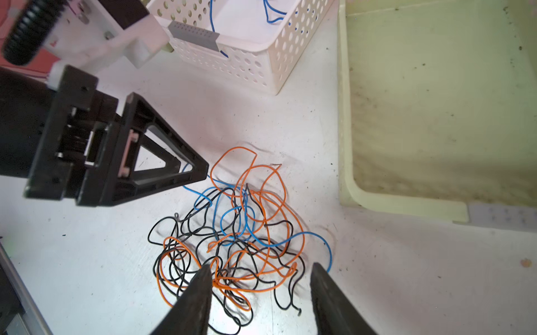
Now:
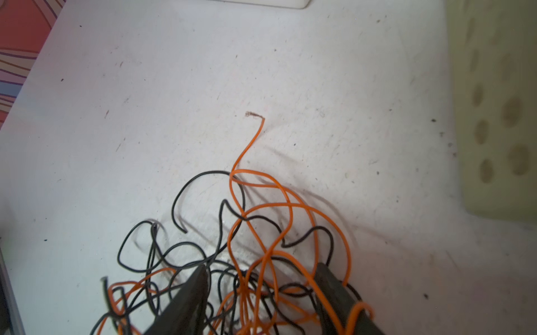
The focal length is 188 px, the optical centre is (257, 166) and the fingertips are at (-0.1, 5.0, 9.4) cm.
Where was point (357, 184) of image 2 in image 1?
[298, 193]
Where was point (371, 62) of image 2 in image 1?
[307, 132]
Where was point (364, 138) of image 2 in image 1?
[302, 170]
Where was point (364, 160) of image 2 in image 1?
[302, 181]
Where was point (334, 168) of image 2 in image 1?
[287, 184]
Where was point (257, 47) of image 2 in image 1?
[248, 112]
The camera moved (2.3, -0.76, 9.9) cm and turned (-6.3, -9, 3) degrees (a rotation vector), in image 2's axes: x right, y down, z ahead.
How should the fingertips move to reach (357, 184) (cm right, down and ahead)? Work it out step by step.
Same point in image 1: (298, 193)
Lens distortion: small
With the camera's turn undone = (298, 193) rotated by (6.3, 9, -3) degrees = (331, 170)
Disparity in x = 331 - 357 = -26 px
Pixels from centre = 331 - 257 = 74 px
Depth = (focal length * move right - pixels from centre * move ahead) / disparity = (188 * 2.3 - 74 * 9.9) / (-26) = (432.4 - 732.6) / (-26) = -300.2 / (-26) = 11.5 cm
Right of the camera = (x - centre x) * depth / focal length = (357 - 257) * 11.5 / 188 = 6.1 cm
Down from the camera = (y - centre y) * depth / focal length = (184 - 166) * 11.5 / 188 = 1.1 cm
Offset = (right, down, depth) - fingertips = (6.1, 1.1, 11.5) - (-0.1, 5.0, 9.4) = (6.2, -3.9, 2.1) cm
Between the fingers? no
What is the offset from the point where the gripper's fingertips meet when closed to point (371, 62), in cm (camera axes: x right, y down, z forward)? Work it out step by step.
Same point in image 1: (307, 132)
Lens distortion: small
With the camera's turn undone = (307, 132) rotated by (6.3, 9, -3) degrees = (340, 104)
Disparity in y = 104 - 62 = 42 px
Pixels from centre = 104 - 166 = -62 px
Depth = (focal length * move down - pixels from centre * move ahead) / disparity = (188 * (-0.76) - (-62) * 9.9) / 42 = (-142.88 - (-613.8)) / 42 = 470.92 / 42 = 11.2 cm
Right of the camera ≈ 6.8 cm
Down from the camera ≈ -5.8 cm
Offset = (right, down, depth) - fingertips = (6.8, -5.8, 11.2) - (-0.1, 5.0, 9.4) = (6.9, -10.8, 1.8) cm
Between the fingers? no
